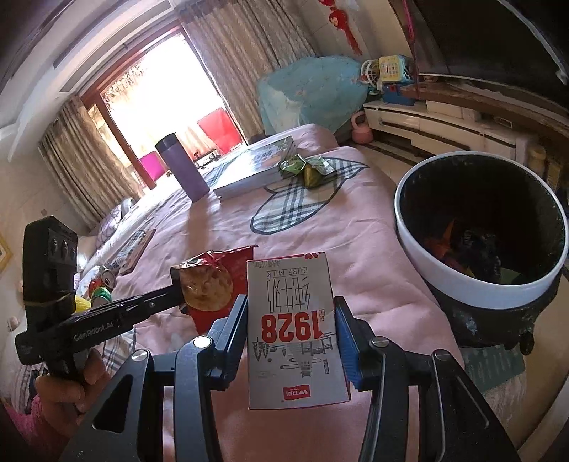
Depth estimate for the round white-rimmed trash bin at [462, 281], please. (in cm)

10.5 centimetres.

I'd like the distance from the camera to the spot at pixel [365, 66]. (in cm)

102.8 centimetres.

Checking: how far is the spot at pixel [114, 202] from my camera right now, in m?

1.813 metres.

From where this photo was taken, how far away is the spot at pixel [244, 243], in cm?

27.6 centimetres.

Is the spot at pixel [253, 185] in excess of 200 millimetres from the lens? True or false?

True.

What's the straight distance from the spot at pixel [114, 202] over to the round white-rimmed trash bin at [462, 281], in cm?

268.3 centimetres.

